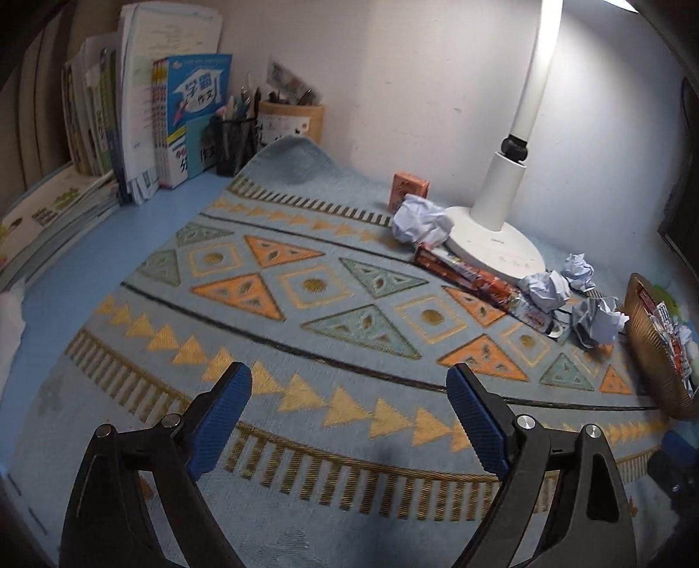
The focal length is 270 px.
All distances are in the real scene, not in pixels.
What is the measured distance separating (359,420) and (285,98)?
0.398m

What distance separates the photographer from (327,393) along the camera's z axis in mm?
155

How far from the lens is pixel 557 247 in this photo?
36.9 cm

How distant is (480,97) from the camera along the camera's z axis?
0.274 meters

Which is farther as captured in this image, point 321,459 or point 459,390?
point 321,459

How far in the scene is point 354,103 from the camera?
0.331 meters

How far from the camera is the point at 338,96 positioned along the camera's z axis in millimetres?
328

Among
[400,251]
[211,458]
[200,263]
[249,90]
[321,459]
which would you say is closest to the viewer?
[211,458]

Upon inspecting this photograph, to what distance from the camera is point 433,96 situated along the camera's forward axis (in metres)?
0.296

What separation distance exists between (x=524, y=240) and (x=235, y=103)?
0.464 metres

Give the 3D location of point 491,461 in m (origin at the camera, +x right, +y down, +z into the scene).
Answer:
(0.044, 0.052, 0.061)

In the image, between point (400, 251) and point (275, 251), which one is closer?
point (275, 251)

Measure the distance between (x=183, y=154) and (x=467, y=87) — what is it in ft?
1.421

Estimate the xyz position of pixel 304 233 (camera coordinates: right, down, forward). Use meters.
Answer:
(-0.044, -0.061, 0.275)

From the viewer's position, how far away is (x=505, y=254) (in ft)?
0.914

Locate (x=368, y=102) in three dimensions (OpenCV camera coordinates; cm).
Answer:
(3.2, -28.0, 32.6)

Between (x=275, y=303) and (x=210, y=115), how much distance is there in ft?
1.206

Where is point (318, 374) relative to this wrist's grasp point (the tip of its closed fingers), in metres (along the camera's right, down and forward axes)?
(-0.017, 0.017, 0.032)

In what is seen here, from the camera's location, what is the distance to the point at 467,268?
23.9cm

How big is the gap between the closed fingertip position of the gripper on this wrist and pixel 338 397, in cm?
3.7

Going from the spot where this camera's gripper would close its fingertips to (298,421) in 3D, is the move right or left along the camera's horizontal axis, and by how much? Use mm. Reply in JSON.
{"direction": "left", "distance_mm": 27}

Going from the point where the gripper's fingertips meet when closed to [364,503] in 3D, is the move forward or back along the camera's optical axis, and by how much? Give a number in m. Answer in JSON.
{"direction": "back", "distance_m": 0.022}

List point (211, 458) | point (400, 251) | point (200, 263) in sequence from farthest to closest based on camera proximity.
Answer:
point (400, 251) → point (200, 263) → point (211, 458)

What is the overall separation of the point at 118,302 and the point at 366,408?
220 mm

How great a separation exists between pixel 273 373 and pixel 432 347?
0.377 feet

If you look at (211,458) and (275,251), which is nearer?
(211,458)

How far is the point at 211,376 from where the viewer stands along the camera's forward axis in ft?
0.487
